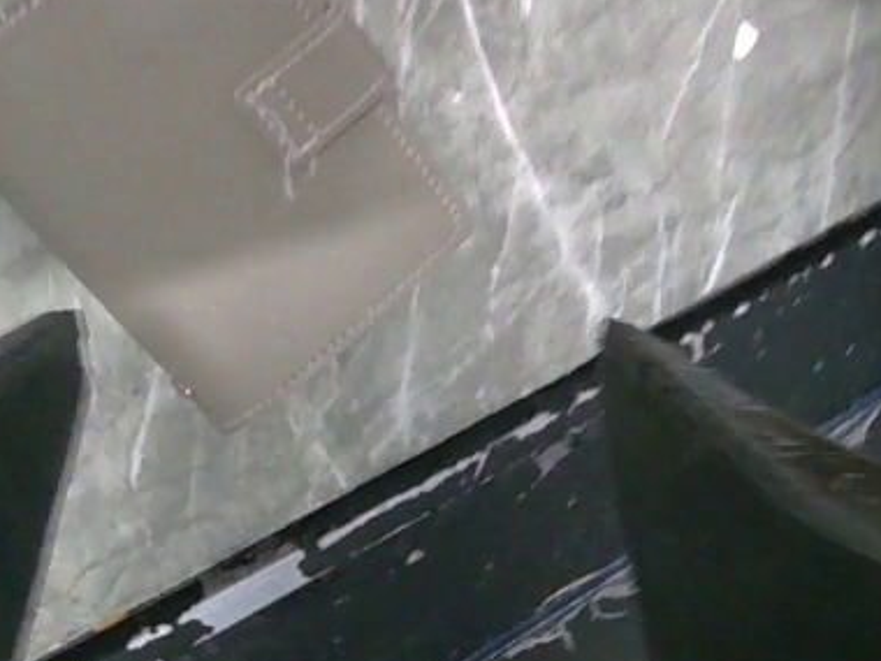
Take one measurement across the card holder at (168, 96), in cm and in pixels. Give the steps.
Real size ≈ 7.9 cm
Opposite edges: (70, 267), (345, 14)
Size in the image = sqrt((345 - 70)^2 + (267 - 14)^2) = 374 px
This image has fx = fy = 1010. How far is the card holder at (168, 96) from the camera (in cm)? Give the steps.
Distance from the camera = focal length * real size / size in the image = 1010 * 7.9 / 374 = 21.3 cm
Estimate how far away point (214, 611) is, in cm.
25.2
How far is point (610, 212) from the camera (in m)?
0.29
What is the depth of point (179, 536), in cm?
24.5
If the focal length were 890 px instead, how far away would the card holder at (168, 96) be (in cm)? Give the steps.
Distance from the camera = focal length * real size / size in the image = 890 * 7.9 / 374 = 18.8 cm
